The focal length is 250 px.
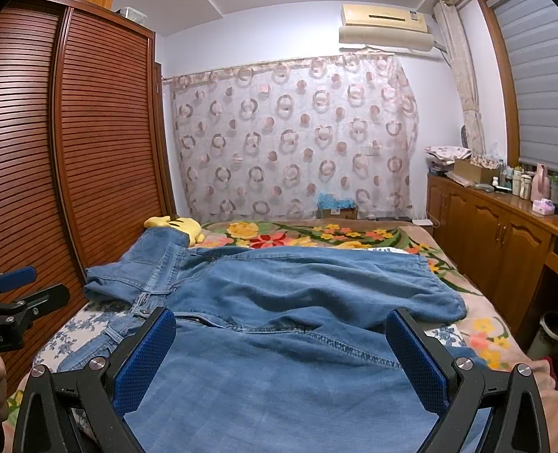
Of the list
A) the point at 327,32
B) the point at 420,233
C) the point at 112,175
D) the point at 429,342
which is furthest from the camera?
the point at 327,32

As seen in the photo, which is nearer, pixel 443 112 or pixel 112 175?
pixel 112 175

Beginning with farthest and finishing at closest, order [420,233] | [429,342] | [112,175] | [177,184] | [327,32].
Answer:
[177,184] > [327,32] > [420,233] > [112,175] > [429,342]

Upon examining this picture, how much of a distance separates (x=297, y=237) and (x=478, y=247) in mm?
1168

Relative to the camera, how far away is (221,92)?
6.765 ft

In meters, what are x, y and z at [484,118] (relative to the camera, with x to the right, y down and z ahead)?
(1.617, -0.889, 1.442)

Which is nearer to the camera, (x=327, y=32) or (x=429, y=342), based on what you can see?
(x=429, y=342)

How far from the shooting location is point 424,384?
7.0 centimetres

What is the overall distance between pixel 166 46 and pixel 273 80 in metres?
1.238

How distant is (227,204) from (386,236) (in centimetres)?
152.5

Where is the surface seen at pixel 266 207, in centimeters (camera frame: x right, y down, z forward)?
(-11.4, -17.0, 229.9)

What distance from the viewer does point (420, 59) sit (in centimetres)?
170.5

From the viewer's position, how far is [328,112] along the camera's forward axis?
199.9 cm

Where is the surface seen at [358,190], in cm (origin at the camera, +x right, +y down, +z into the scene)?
(67.0, -31.1, 212.6)

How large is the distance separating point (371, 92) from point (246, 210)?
1525mm

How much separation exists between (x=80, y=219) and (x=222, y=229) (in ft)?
2.653

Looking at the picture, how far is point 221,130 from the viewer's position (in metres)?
2.162

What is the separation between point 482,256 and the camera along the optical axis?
4.062ft

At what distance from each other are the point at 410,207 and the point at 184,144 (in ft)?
6.932

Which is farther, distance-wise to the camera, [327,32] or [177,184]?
[177,184]

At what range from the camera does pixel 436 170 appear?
6.075 feet

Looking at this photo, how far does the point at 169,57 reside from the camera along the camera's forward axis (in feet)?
6.637

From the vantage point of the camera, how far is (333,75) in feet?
6.226
